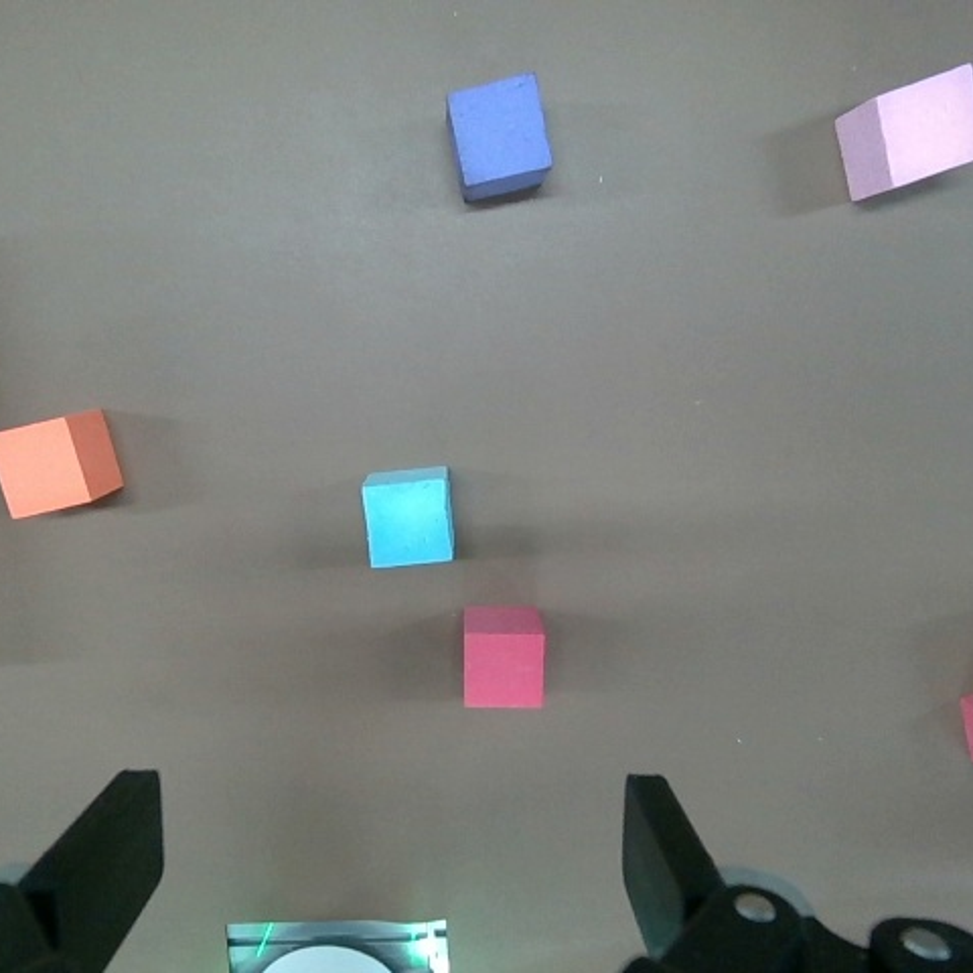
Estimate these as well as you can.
1. For the next grasp on the pink-red cube near (505, 639), shift left or shift right?
Right.
2. Does the TCP fall short of the pink-red cube near (505, 639) after 0.3 m along its heading? Write 1 for yes and 0 for no.
1
